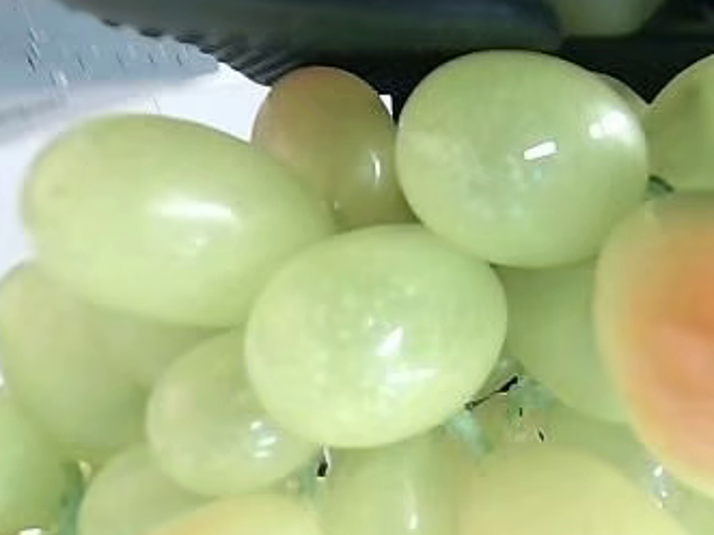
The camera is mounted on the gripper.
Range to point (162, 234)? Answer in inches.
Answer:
The camera is 2.9 in from point (162, 234).
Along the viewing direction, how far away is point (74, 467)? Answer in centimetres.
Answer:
The camera is 9.6 cm from point (74, 467).
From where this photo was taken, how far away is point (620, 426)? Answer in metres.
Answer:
Somewhere near 0.077 m.
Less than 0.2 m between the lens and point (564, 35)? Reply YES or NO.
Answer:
YES
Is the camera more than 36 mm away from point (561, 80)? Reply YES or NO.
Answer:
YES
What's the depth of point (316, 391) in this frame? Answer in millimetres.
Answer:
About 69 mm from the camera.
